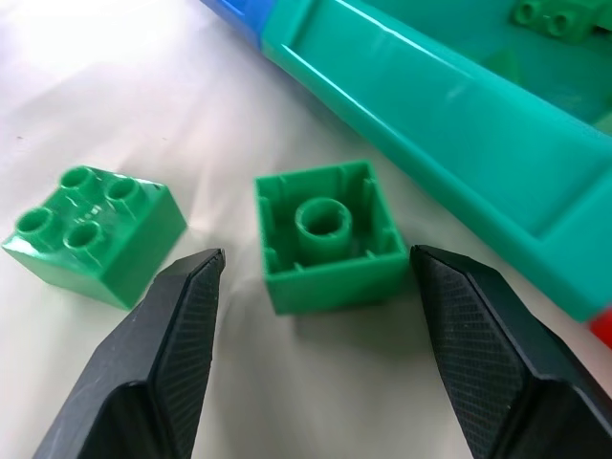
From this vantage point, how far off is the bin @ (459, 139)? -> Roughly 7.3 cm.
What's the depth of the spot at (413, 65) in this frame? -> 7.7 cm from the camera.
Which is farther away in this picture, the spot at (525, 138) or the spot at (372, 360)? -> The spot at (372, 360).
